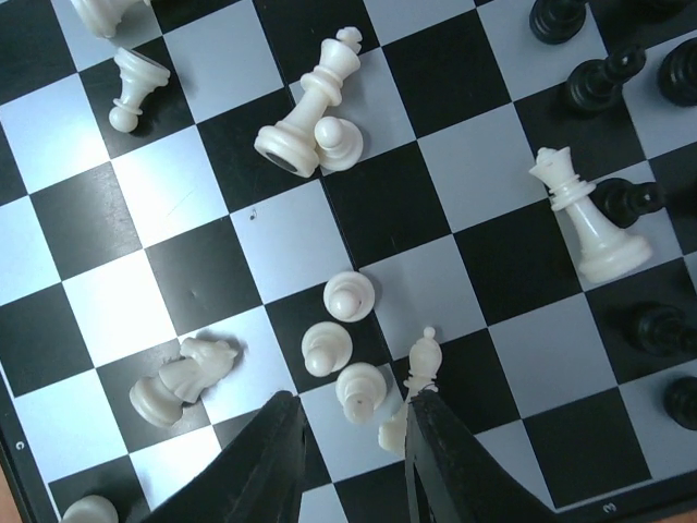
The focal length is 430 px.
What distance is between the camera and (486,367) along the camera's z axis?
135 millimetres

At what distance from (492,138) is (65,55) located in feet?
0.47

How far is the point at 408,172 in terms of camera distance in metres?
0.14

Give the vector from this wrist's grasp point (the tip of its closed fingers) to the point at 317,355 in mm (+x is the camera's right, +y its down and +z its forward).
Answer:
(-11, -5, 34)

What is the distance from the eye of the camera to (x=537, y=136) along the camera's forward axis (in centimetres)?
13.2

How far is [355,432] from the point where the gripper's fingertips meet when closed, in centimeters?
4.9

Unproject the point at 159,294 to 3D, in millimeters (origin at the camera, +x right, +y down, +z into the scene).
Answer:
(-63, 11, 142)

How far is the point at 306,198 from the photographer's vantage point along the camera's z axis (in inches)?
5.41

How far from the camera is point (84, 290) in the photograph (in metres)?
0.14

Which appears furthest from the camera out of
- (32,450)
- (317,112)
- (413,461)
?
(32,450)

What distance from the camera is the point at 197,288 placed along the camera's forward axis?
14.1 centimetres

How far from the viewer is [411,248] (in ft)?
0.45

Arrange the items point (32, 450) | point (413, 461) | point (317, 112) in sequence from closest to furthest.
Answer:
1. point (413, 461)
2. point (317, 112)
3. point (32, 450)

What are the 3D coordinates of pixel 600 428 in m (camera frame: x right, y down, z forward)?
(0.080, 0.053, 0.134)

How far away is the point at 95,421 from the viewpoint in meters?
0.14

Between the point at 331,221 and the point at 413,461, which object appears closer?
the point at 413,461

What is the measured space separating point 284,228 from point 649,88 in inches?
4.75

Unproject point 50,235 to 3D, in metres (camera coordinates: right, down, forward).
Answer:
(-0.102, -0.008, 0.144)

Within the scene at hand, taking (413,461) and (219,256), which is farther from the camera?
(219,256)

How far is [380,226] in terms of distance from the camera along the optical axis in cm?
13.6

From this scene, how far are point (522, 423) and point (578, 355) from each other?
2.8 cm

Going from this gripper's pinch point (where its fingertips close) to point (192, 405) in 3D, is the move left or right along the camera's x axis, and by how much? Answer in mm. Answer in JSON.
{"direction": "left", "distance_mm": 54}

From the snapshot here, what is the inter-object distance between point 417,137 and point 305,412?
0.314 ft

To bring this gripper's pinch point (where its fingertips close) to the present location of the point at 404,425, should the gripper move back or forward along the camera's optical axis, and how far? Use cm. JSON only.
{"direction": "forward", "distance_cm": 3.0}

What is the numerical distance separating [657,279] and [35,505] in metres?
0.22

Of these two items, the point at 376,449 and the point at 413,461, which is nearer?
the point at 413,461

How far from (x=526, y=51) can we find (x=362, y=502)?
0.15 metres
